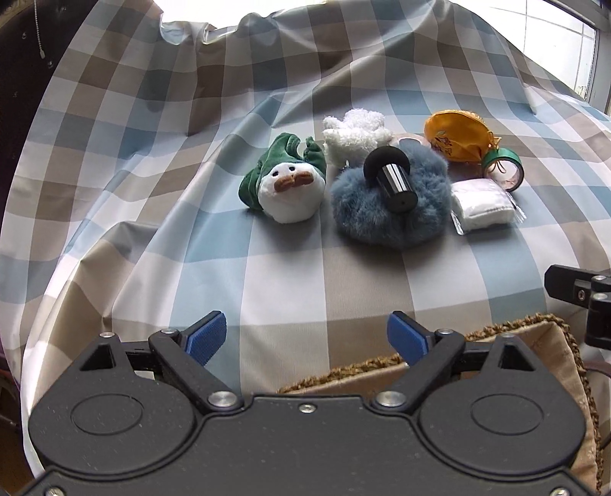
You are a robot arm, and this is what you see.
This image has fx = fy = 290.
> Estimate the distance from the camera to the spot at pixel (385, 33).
The distance between the lens and the spot at pixel (385, 33) is 15.8 inches.
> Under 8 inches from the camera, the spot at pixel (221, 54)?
No.
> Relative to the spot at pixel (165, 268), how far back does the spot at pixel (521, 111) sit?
The depth gap between the spot at pixel (165, 268) and the farther spot at pixel (521, 111) is 5.9 inches.
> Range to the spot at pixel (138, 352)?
The camera sees the spot at pixel (138, 352) at a depth of 3.2 inches.
